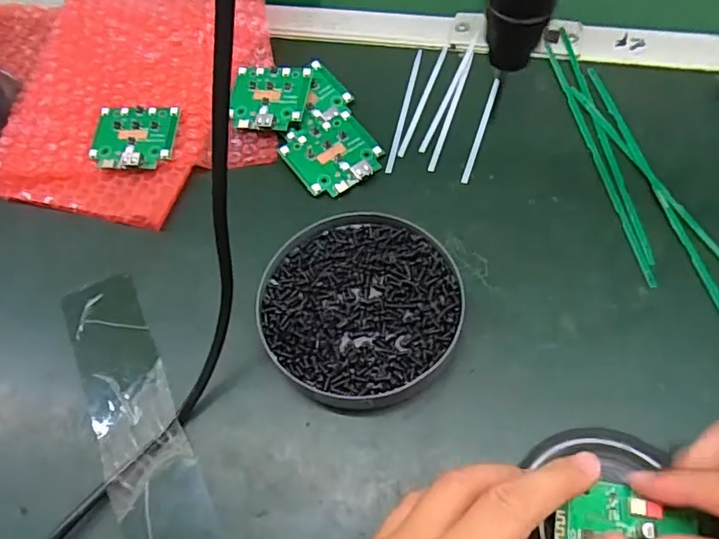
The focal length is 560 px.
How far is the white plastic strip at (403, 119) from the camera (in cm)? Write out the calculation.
Edge pixels: (420, 49), (387, 173)
Physical size: about 9.4 cm
Apparent size = sqrt((420 - 387)^2 + (173 - 49)^2) = 128 px
Depth = focal length * physical size / apparent size = 560 * 9.4 / 128 = 41.1 cm
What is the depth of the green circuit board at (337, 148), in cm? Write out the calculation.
Edge pixels: (305, 113), (362, 181)
Physical size: about 6.1 cm
Apparent size = sqrt((362 - 305)^2 + (181 - 113)^2) = 89 px
Depth = focal length * physical size / apparent size = 560 * 6.1 / 89 = 38.4 cm
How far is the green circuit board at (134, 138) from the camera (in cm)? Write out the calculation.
Edge pixels: (93, 138), (176, 138)
Physical size: about 5.8 cm
Apparent size = 176 - 93 = 83 px
Depth = focal length * physical size / apparent size = 560 * 5.8 / 83 = 39.1 cm
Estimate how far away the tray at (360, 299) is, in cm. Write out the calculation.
Edge pixels: (255, 310), (465, 310)
Physical size: about 12.0 cm
Apparent size = 465 - 255 = 210 px
Depth = focal length * physical size / apparent size = 560 * 12.0 / 210 = 32.0 cm
